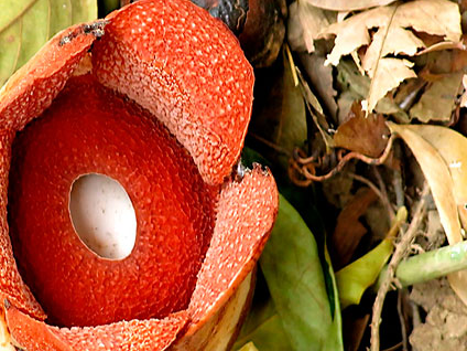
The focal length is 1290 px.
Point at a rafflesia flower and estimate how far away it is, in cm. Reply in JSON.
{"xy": [174, 188], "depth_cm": 50.6}
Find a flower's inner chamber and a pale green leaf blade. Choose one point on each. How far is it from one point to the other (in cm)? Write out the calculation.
Flower's inner chamber: at (149, 190), depth ≈ 50.8 cm
Pale green leaf blade: at (306, 306), depth ≈ 52.9 cm
Difference across the image ≈ 8.0 cm
Depth difference = 52.9 - 50.8 = 2.1 cm
Straight-line distance = √(difference across the image² + depth difference²) = √(8.0² + 2.1²) = 8.3 cm
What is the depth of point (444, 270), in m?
0.508
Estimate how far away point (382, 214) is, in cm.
54.7
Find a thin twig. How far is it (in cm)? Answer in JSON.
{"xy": [379, 306], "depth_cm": 52.3}
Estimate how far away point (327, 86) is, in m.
0.537
